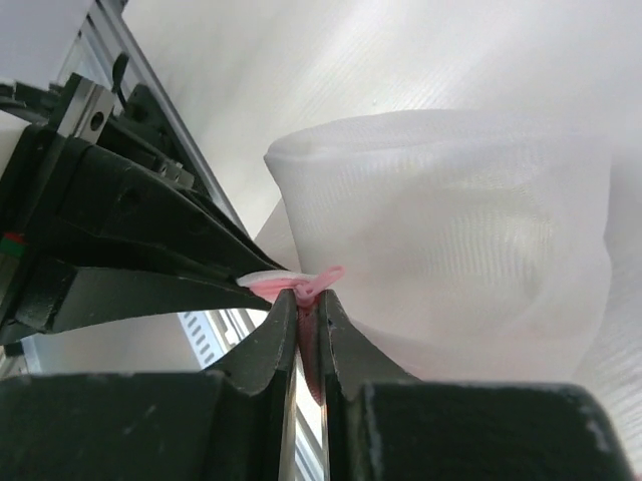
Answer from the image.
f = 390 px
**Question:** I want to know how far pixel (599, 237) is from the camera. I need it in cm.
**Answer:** 21.6

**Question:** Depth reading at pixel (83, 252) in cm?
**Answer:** 11.4

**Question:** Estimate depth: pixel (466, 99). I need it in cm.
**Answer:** 26.4

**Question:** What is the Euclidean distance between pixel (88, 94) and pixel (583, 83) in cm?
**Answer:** 25.2

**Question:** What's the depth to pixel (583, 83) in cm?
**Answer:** 22.5

